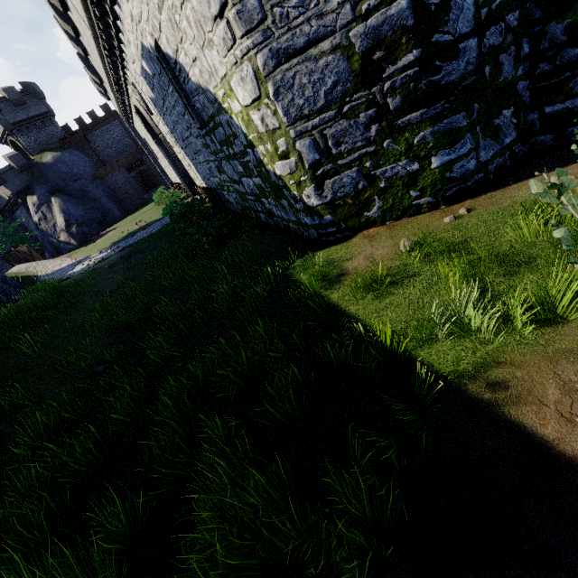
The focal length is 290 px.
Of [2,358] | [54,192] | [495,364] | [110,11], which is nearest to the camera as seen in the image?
[495,364]

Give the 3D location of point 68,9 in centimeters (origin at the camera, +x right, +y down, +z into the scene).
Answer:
(-1041, -1318, 1362)

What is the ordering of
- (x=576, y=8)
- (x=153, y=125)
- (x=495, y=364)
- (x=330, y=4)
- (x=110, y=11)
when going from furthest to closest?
(x=153, y=125) > (x=110, y=11) > (x=576, y=8) > (x=330, y=4) > (x=495, y=364)

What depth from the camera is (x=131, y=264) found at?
45.4 feet

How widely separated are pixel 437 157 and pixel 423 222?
3.69 feet

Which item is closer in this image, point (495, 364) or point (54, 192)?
point (495, 364)

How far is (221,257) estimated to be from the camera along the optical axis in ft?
29.8

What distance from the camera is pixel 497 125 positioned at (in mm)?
5152

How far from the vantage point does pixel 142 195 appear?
39.1 metres

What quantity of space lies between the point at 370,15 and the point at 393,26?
0.36 meters

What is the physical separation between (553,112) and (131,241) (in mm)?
21410

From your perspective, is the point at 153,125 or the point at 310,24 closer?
the point at 310,24

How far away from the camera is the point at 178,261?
11.0 metres

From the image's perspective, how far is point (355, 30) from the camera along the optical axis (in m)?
4.25

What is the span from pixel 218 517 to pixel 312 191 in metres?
5.45

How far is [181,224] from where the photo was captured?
13477mm

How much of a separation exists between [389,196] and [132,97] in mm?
19802

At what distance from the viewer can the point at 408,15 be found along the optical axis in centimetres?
402

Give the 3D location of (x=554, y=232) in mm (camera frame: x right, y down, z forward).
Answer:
(2195, -466, 2385)

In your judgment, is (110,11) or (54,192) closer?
(110,11)

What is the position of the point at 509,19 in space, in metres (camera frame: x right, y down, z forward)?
(3.46, -4.22, 4.52)

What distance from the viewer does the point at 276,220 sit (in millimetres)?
8711

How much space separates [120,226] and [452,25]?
33.6m
